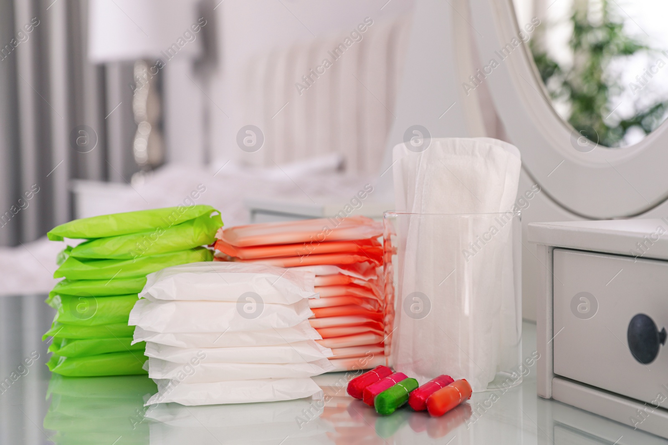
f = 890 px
**Question:** depth from camera for the stack of green wrapped sanitary pad at 117,283
(A) 244.2 centimeters
(B) 25.2 centimeters
(C) 53.7 centimeters
(D) 114.5 centimeters
**Answer:** C

**Question:** So how far away from us is the green wrapped sanitary pad at 127,223 in this picture?
(A) 26.3 centimeters
(B) 54.0 centimeters
(C) 18.3 centimeters
(D) 37.7 centimeters
**Answer:** B

**Question:** Tell me the distance from the camera to point 462,245.
(A) 49.5 centimeters
(B) 33.1 centimeters
**Answer:** A

**Question:** For this image, determine the depth of the white folded liner at 242,353.
(A) 70.3 centimeters
(B) 48.9 centimeters
**Answer:** B

**Question:** Depth of the stack of white wrapped sanitary pad at 230,334 from the viewer?
(A) 98.5 centimeters
(B) 198.1 centimeters
(C) 398.2 centimeters
(D) 49.0 centimeters
**Answer:** D

**Question:** Camera-to-clear glass jar at 456,297 range?
(A) 23.6 centimeters
(B) 49.4 centimeters
**Answer:** B

**Question:** What's the depth of point 423,247 in this frame?
(A) 77.0 centimeters
(B) 50.3 centimeters
**Answer:** B

**Question:** Need depth of point 496,279 from the camera.
(A) 99.2 centimeters
(B) 50.3 centimeters
**Answer:** B

